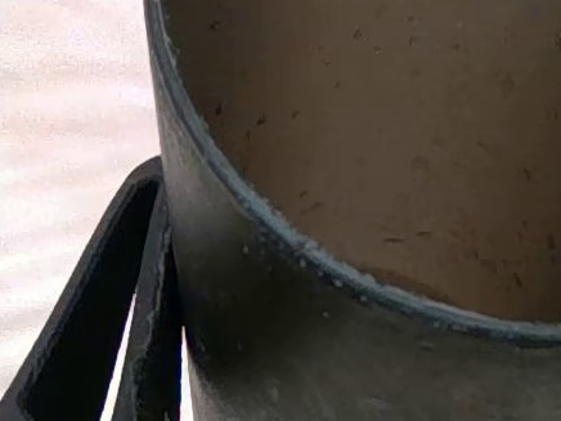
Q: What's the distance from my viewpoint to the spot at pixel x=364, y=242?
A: Relative to the camera, the spot at pixel x=364, y=242 sits at a depth of 195 mm.
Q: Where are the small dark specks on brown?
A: They are in the brown area inside the rim of the dark round container.
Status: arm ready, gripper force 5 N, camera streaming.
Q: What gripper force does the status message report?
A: 5 N
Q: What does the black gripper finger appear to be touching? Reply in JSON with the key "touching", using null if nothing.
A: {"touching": "outer side of the dark round container"}
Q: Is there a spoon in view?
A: No, there isn't.
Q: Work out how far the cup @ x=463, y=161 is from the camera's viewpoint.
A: Seen from the camera, the cup @ x=463, y=161 lies at a depth of 171 mm.
